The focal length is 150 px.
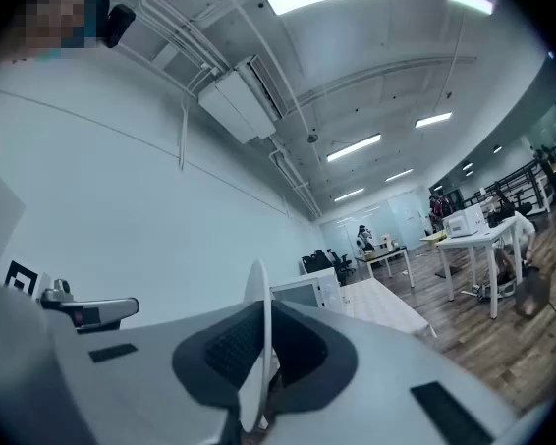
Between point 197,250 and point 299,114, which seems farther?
point 299,114

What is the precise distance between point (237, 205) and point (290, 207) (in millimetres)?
2317

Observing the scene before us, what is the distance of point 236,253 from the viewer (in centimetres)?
127.9

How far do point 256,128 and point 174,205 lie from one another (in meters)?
1.49

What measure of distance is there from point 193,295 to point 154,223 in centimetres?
48.1

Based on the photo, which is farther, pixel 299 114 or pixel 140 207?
pixel 299 114

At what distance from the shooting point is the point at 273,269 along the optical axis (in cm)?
181.6

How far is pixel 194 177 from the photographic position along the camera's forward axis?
1.14 metres

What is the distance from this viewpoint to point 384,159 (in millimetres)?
4738

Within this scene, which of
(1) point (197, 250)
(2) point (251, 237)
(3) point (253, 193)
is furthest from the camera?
(3) point (253, 193)

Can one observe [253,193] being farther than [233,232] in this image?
Yes

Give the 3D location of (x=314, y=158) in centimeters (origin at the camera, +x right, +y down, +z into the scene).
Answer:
(104.7, -180.6, 400.2)

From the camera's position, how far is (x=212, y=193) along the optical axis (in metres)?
1.28

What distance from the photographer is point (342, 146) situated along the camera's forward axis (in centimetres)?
375.9

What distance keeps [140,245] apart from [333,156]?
315.4 cm

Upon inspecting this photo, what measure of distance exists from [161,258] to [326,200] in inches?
239.50

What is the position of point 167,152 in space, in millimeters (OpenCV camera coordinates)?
(-844, -554, 925)

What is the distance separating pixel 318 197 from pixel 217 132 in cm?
503.2

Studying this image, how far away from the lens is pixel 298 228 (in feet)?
12.48

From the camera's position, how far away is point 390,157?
4603mm

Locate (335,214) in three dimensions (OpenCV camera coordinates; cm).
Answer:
(233.1, -33.0, 585.3)

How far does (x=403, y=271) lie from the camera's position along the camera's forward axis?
3.12 meters

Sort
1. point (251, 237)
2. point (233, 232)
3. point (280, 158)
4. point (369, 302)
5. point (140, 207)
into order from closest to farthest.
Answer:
point (140, 207) → point (369, 302) → point (233, 232) → point (251, 237) → point (280, 158)
